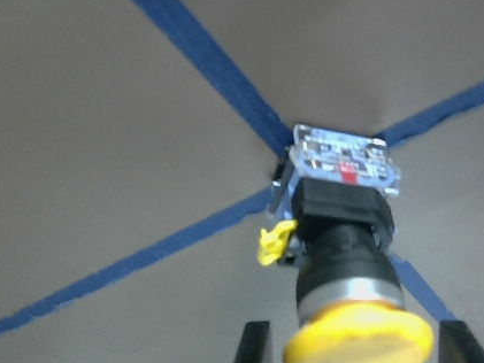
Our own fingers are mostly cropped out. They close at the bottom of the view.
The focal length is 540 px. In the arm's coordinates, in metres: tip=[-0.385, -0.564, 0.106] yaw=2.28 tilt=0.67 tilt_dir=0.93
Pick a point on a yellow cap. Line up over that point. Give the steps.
Yellow cap: at (355, 349)
Spot straight below the gripper: (356, 345)
Error right in the picture ≈ -0.002 m
Error up in the picture ≈ 0.007 m
Picture right, in the arm's axes = (cos(yaw), sin(yaw)) = (cos(2.28), sin(2.28)) = (-0.651, 0.759)
Picture up, in the arm's axes = (-sin(yaw), cos(yaw)) = (-0.759, -0.651)
Move = error right × picture right + error up × picture up = -0.002 × (-0.651, 0.759) + 0.007 × (-0.759, -0.651) = (-0.004, -0.006) m
Goal = tip + move = (-0.385, -0.564) + (-0.004, -0.006) = (-0.389, -0.570) m
Distance to move = √((-0.004)² + (-0.006)²) = 0.007 m
Already lined up (within 0.02 m)? 0.007 < 0.02, so yes
